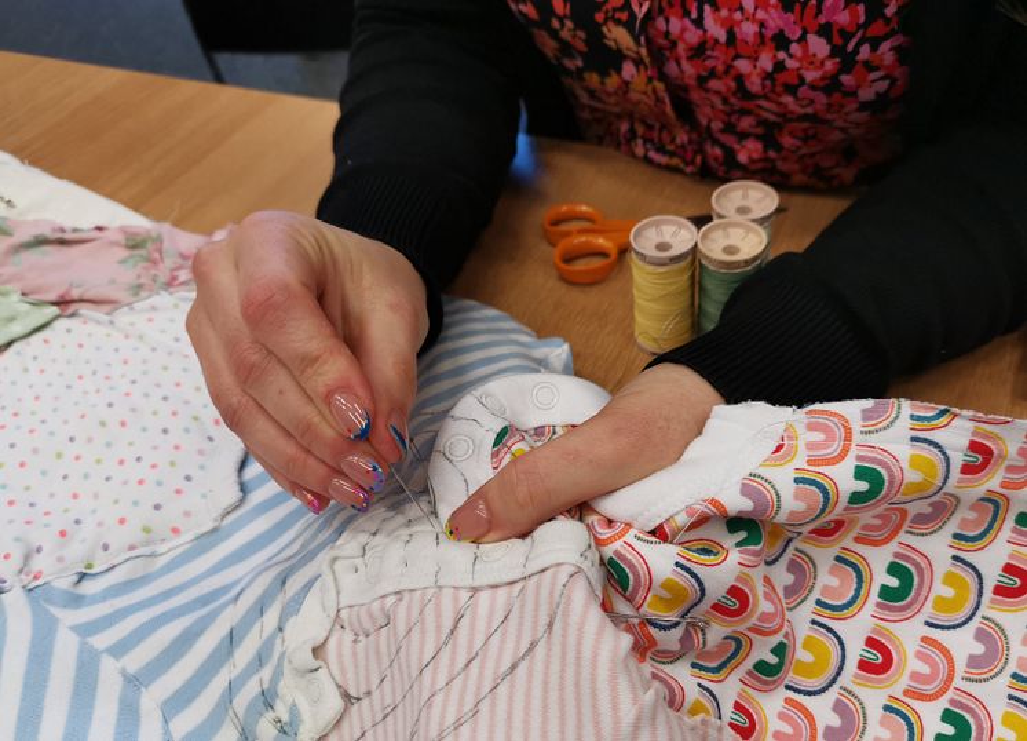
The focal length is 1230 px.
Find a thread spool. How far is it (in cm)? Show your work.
Pixel: (664, 281)
Edges: (662, 351), (664, 216)
Span in the image = √((664 - 662)² + (351 - 216)²) = 135 px
Actual span ≈ 5.4 cm
Distance from the camera = focal length · actual span / span in the image = 1230 · 5.4 / 135 = 49.2 cm
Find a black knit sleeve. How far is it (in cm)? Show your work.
Pixel: (891, 269)
Edges: (726, 398), (1026, 153)
Span in the image = √((1026 - 726)² + (398 - 153)²) = 387 px
Actual span ≈ 14.6 cm
Distance from the camera = focal length · actual span / span in the image = 1230 · 14.6 / 387 = 46.4 cm
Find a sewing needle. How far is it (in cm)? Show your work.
Pixel: (415, 500)
Edges: (393, 468), (439, 532)
Span in the image = √((439 - 393)² + (532 - 468)²) = 79 px
Actual span ≈ 2.8 cm
Distance from the camera = focal length · actual span / span in the image = 1230 · 2.8 / 79 = 43.6 cm
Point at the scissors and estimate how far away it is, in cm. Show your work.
Pixel: (589, 240)
Edges: (545, 240), (712, 218)
Span in the image = √((712 - 545)² + (240 - 218)²) = 168 px
Actual span ≈ 7.7 cm
Distance from the camera = focal length · actual span / span in the image = 1230 · 7.7 / 168 = 56.4 cm
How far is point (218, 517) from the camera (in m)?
0.463
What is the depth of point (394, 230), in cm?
52.7
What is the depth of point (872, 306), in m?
0.459
